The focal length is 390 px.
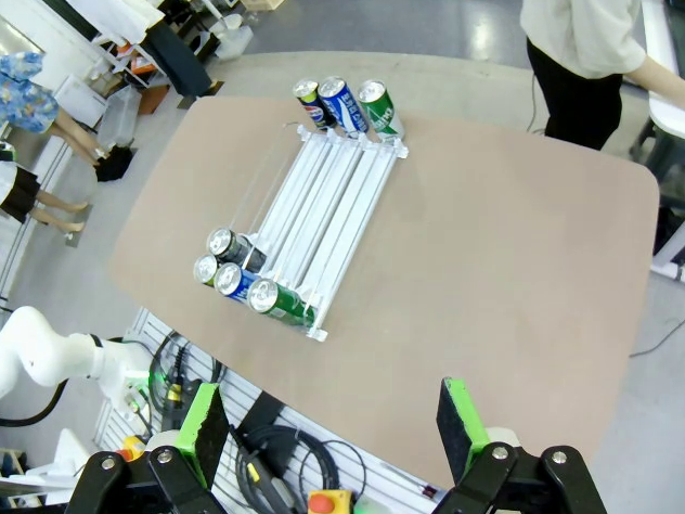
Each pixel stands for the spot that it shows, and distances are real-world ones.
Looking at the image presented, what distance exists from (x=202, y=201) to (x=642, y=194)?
91.0cm

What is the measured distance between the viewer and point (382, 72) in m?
2.053

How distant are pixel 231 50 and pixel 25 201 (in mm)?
1913

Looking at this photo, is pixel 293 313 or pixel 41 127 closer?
pixel 293 313

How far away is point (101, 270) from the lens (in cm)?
245.2

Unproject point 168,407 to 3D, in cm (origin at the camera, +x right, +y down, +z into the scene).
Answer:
(-43.5, 37.3, 87.1)

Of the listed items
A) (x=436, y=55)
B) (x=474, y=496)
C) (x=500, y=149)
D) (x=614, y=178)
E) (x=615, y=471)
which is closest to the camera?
(x=474, y=496)

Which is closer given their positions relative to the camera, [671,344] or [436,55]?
[671,344]

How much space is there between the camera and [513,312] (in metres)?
0.544

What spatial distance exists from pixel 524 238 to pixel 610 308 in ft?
0.581

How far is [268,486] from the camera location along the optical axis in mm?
687

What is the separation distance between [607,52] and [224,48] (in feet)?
9.232

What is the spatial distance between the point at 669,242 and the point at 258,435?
1373 mm

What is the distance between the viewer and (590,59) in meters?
0.528

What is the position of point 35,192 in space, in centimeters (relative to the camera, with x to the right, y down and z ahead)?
(-229.5, -49.6, 228.5)

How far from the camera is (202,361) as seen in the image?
912 millimetres

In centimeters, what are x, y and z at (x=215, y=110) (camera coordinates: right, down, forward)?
(-35.3, -40.9, 100.9)

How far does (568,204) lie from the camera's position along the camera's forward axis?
1.843ft

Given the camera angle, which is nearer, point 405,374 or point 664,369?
point 405,374

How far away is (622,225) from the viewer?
514 millimetres

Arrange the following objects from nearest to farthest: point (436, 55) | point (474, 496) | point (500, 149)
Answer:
point (474, 496)
point (500, 149)
point (436, 55)

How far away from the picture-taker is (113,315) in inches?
87.95

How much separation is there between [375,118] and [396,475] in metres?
0.651
